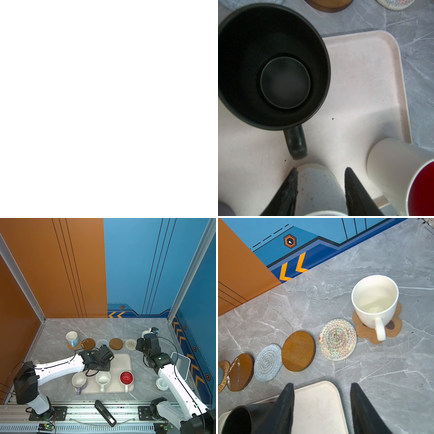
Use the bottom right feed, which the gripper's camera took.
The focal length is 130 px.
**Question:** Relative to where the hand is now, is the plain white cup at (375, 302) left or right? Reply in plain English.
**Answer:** Hmm, right.

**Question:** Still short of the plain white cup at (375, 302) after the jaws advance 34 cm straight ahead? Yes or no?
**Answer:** No.

